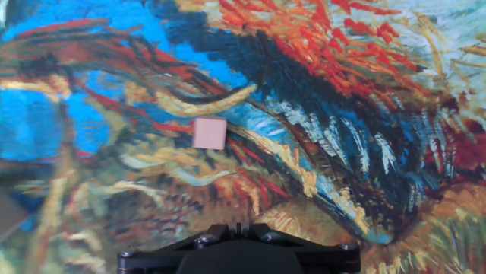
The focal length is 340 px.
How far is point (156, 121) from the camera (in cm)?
36.2
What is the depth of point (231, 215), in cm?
38.0
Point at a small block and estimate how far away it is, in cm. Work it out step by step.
Pixel: (209, 125)
Opposite edges: (208, 149), (211, 116)
Apparent size = sqrt((211 - 208)**2 + (149 - 116)**2) = 33 px
True size ~ 3.3 cm
Depth = focal length * true size / apparent size = 340 * 3.3 / 33 = 34.0 cm
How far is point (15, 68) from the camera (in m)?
0.349
